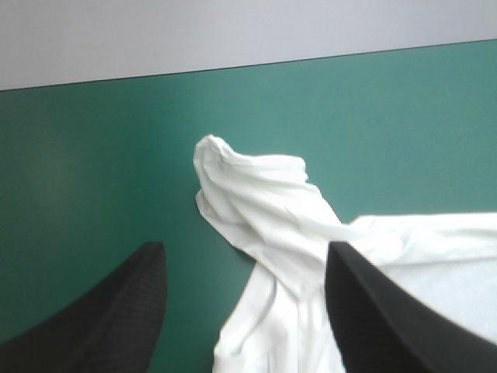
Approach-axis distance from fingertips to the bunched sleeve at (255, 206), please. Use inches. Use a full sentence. To be level with the bunched sleeve at (255, 206), the gripper must still advance 10.9 in.
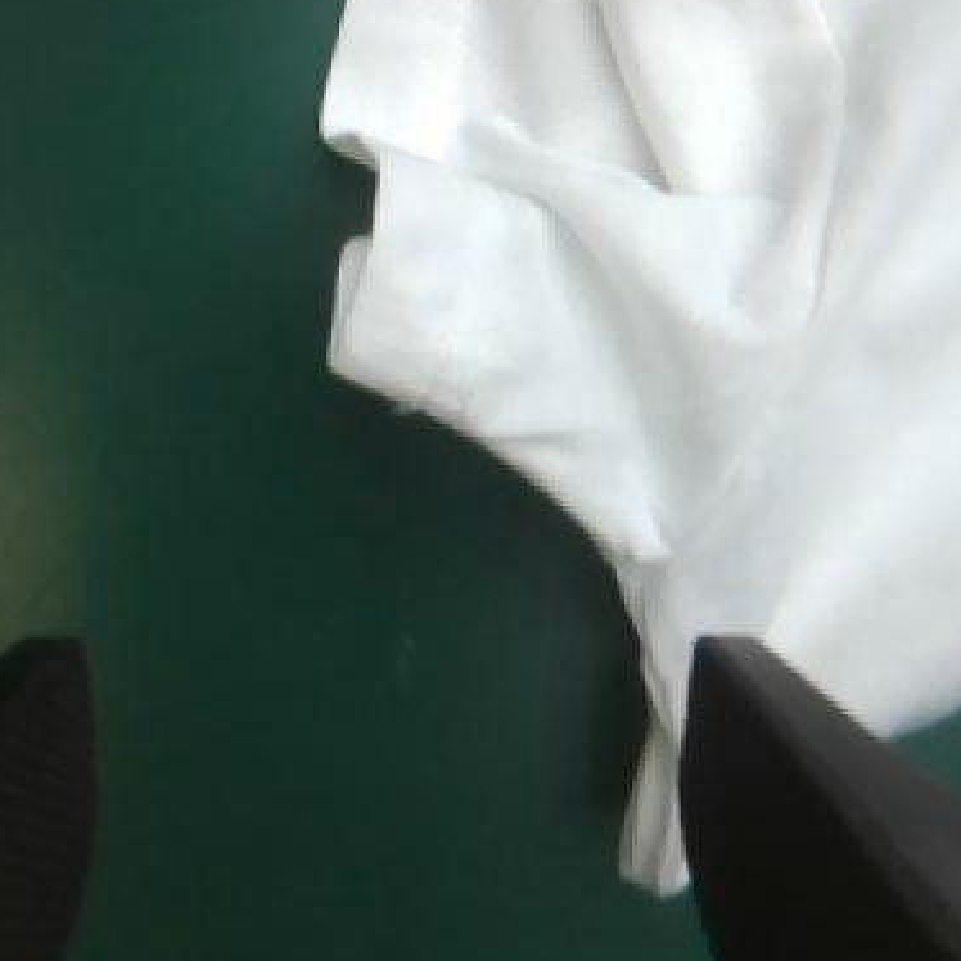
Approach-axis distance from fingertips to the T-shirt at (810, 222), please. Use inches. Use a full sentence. To be level with the T-shirt at (810, 222), the gripper must still advance 5.0 in.
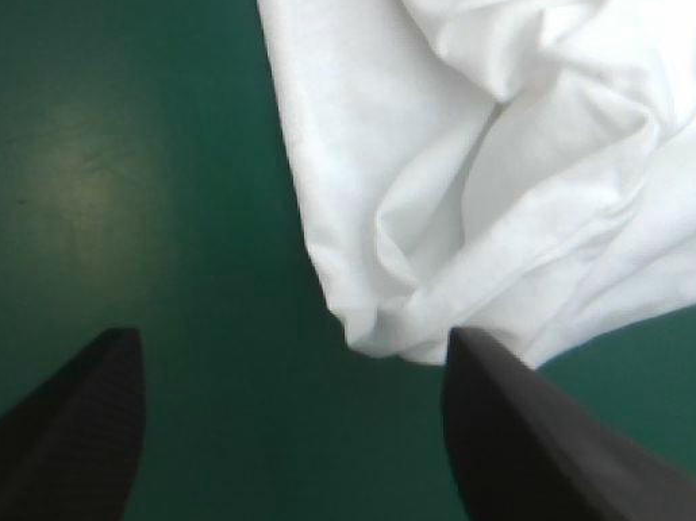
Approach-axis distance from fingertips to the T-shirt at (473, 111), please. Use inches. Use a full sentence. To be level with the T-shirt at (473, 111), the gripper must still advance 3.1 in.
